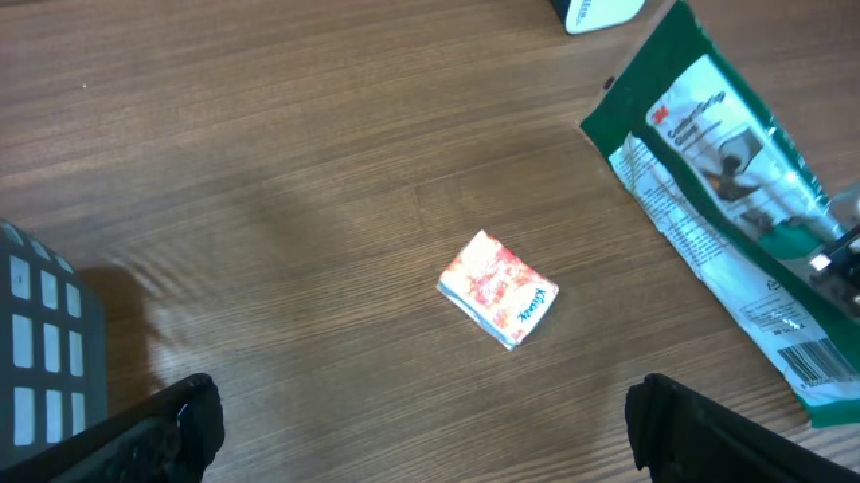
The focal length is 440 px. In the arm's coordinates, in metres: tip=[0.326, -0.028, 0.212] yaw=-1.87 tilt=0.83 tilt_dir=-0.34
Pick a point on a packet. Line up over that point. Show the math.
Packet: pixel (691, 140)
Where the gripper would land: (413, 407)
Gap right in the image ≈ 0.174 m
Gap up in the image ≈ 0.165 m
Image right, in the arm's axes = (cos(yaw), sin(yaw)) = (cos(-1.87), sin(-1.87)) = (-0.295, -0.956)
Image up, in the arm's axes = (-sin(yaw), cos(yaw)) = (0.956, -0.295)
Move = gap right × image right + gap up × image up = 0.174 × (-0.295, -0.956) + 0.165 × (0.956, -0.295) = (0.106, -0.215) m
Target = tip + move = (0.326, -0.028) + (0.106, -0.215) = (0.432, -0.243) m
Length of the move = √(0.106² + (-0.215)²) = 0.240 m
Lined up already (within 0.02 m)? 0.240 ≥ 0.02, so no
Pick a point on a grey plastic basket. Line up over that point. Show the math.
Grey plastic basket: pixel (51, 314)
Where the gripper would land: (413, 407)
Gap right in the image ≈ -0.215 m
Gap up in the image ≈ 0.047 m
Image right, in the arm's axes = (cos(yaw), sin(yaw)) = (cos(-1.87), sin(-1.87)) = (-0.295, -0.956)
Image up, in the arm's axes = (-sin(yaw), cos(yaw)) = (0.956, -0.295)
Move = gap right × image right + gap up × image up = -0.215 × (-0.295, -0.956) + 0.047 × (0.956, -0.295) = (0.108, 0.192) m
Target = tip + move = (0.326, -0.028) + (0.108, 0.192) = (0.434, 0.164) m
Length of the move = √(0.108² + 0.192²) = 0.220 m
Lined up already (within 0.02 m)? 0.220 ≥ 0.02, so no
